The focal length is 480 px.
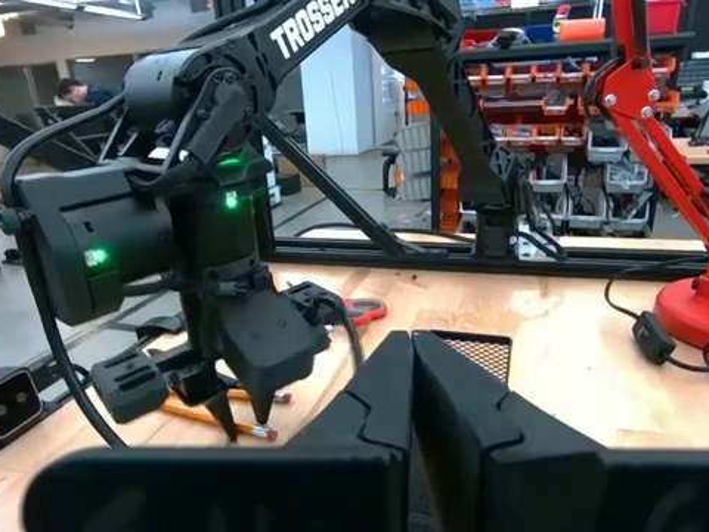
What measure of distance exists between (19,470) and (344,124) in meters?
4.89

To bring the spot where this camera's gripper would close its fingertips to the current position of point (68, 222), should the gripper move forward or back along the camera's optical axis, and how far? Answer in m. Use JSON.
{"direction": "forward", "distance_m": 0.123}

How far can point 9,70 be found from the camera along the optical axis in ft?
14.94

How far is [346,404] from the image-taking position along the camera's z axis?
0.07m

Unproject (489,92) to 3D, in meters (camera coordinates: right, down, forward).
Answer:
(0.624, -0.801, 2.201)

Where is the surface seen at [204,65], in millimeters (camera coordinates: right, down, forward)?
(-85, -114, 273)

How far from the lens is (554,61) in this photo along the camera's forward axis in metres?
2.03

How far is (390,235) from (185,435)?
0.41 meters

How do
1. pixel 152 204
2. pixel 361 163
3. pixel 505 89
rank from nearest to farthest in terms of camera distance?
1. pixel 152 204
2. pixel 505 89
3. pixel 361 163

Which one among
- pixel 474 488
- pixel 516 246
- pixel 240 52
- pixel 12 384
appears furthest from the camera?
pixel 516 246

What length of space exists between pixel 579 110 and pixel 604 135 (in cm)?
15.1

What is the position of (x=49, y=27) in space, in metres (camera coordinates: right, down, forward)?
(-2.847, -2.228, 4.479)

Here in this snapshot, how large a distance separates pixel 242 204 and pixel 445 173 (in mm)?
2335

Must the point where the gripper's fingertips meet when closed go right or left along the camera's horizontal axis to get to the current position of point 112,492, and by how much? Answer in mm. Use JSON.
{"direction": "left", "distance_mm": 30}

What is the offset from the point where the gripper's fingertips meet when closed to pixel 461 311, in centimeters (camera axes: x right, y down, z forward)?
(11.3, 3.4, 45.0)

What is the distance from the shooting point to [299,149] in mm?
689

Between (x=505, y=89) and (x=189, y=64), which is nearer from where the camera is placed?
(x=189, y=64)

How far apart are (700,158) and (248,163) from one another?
210.8cm

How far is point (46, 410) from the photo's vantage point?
1.377ft

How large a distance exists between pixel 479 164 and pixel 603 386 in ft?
0.96

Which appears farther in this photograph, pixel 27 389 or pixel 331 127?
pixel 331 127

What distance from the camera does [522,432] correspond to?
6.0 cm

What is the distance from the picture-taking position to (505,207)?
25.24 inches

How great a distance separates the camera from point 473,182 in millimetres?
615

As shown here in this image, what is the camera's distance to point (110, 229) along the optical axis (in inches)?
9.58

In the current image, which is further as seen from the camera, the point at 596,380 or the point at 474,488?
the point at 596,380

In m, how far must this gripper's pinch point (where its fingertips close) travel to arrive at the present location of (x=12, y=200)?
0.22
